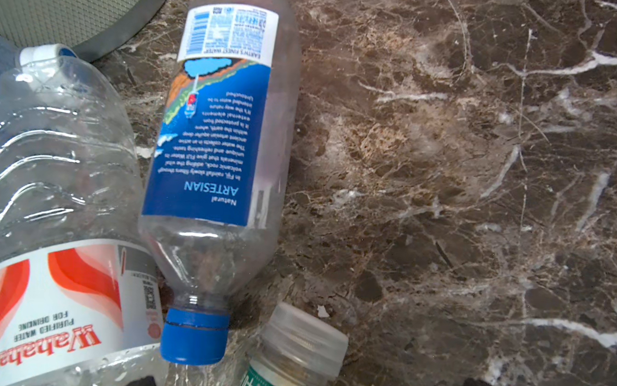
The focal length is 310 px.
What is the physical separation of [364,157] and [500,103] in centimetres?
9.8

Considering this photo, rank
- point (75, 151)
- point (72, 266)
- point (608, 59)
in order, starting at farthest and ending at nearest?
point (608, 59) > point (75, 151) > point (72, 266)

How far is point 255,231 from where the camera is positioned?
138 mm

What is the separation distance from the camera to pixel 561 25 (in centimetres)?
23.3

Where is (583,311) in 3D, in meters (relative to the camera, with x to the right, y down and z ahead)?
(0.155, 0.063, 0.171)

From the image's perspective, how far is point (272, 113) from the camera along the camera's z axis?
6.07 inches

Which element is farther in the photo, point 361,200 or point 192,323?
point 361,200

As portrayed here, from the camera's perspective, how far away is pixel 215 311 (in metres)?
0.142

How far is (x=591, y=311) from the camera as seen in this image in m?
0.171

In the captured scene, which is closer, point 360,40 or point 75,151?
point 75,151

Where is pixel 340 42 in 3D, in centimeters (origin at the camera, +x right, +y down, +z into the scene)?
(2.4, -10.3, 23.9)

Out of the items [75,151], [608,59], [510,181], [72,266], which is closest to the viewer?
[72,266]

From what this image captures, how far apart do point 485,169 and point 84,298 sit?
0.751ft

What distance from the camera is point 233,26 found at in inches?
6.29

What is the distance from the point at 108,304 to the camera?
0.133 metres

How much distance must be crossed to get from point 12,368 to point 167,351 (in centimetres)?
5.7

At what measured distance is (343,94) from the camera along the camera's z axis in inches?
8.84

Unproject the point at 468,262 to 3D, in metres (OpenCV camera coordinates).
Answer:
(0.095, 0.039, 0.183)

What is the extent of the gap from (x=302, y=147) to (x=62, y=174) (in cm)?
13.2

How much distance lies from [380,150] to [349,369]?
12.8 cm

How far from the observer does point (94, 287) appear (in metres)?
0.132

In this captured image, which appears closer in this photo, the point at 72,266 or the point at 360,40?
the point at 72,266

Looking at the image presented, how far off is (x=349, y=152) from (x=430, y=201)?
59mm
